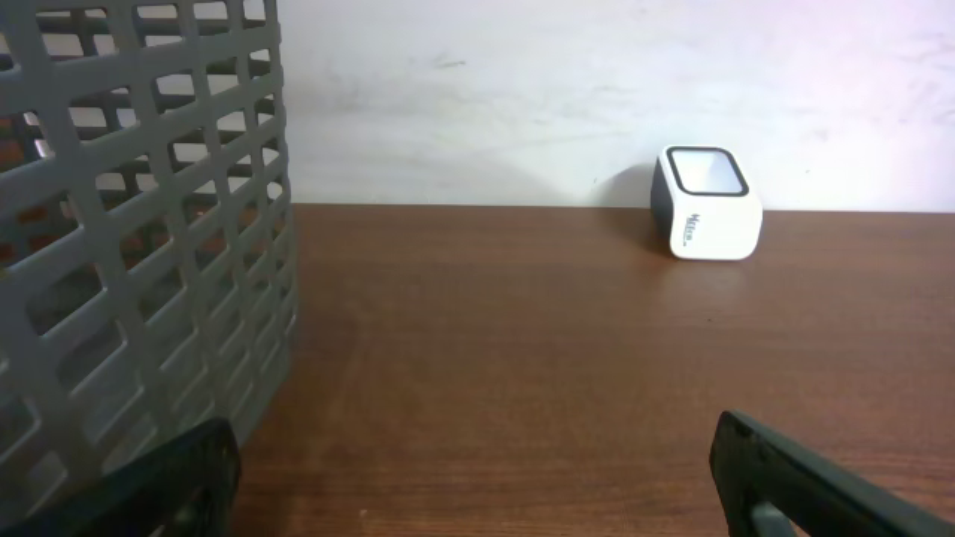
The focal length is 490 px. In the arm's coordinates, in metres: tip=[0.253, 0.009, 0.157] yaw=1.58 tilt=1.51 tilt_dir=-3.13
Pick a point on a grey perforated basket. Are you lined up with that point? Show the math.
Grey perforated basket: pixel (108, 318)
Going straight down, the gripper lands: below the picture
Error right in the picture ≈ -0.123 m
Error up in the picture ≈ 0.065 m
Picture right, in the arm's axes = (cos(yaw), sin(yaw)) = (cos(1.58), sin(1.58)) = (-0.009, 1.000)
Picture up, in the arm's axes = (-sin(yaw), cos(yaw)) = (-1.000, -0.009)
Move = error right × picture right + error up × picture up = -0.123 × (-0.009, 1.000) + 0.065 × (-1.000, -0.009) = (-0.064, -0.124) m
Goal = tip + move = (0.253, 0.009) + (-0.064, -0.124) = (0.189, -0.115) m
Distance to move = √((-0.064)² + (-0.124)²) = 0.140 m
Lined up (within 0.02 m)? 0.140 ≥ 0.02, so no
